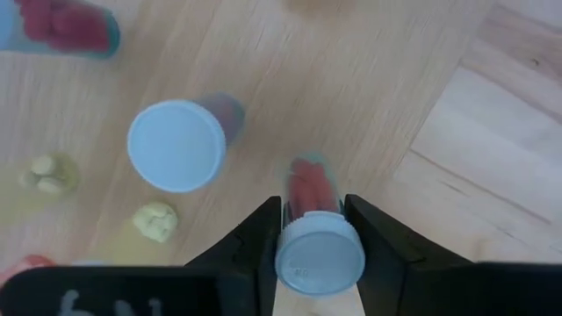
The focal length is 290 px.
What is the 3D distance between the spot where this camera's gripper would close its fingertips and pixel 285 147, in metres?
0.04

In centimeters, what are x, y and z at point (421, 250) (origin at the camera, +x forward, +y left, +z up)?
(6.4, -3.1, -2.1)

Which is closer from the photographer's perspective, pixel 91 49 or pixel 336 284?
pixel 336 284

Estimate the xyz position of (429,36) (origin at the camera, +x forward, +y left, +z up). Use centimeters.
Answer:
(12.9, -6.7, 5.7)

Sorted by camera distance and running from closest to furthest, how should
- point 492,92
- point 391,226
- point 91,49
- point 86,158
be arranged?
point 391,226
point 91,49
point 86,158
point 492,92

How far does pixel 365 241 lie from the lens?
0.276ft

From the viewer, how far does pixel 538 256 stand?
21.5 cm

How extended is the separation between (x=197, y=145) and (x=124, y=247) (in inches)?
4.52

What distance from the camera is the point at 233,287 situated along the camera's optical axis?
5.3 centimetres

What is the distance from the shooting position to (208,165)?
0.08 meters

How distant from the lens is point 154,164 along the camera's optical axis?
0.08 m

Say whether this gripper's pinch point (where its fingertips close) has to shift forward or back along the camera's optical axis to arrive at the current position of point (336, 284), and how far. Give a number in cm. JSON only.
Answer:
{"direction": "back", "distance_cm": 2.5}

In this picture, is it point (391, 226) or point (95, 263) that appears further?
point (95, 263)

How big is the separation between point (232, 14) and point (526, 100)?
19.1 cm

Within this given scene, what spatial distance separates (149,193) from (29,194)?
0.07 m

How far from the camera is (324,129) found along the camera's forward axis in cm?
14.0

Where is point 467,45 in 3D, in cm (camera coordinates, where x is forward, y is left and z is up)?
(13.2, -8.6, 5.4)

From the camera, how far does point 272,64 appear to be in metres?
0.13

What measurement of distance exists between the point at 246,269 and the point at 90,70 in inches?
5.29

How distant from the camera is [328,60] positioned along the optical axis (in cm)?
13.1

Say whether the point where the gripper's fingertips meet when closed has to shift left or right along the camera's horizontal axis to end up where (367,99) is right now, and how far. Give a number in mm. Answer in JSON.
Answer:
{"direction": "right", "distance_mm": 30}

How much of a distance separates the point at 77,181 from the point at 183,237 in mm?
62

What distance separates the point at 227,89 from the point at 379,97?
7.3 centimetres

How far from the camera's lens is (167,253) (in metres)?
0.16

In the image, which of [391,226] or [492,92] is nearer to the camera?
[391,226]

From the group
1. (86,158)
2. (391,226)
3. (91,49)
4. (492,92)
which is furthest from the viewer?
(492,92)

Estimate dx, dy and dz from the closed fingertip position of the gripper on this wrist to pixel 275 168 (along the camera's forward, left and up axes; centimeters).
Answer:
(3.5, 1.5, 1.4)
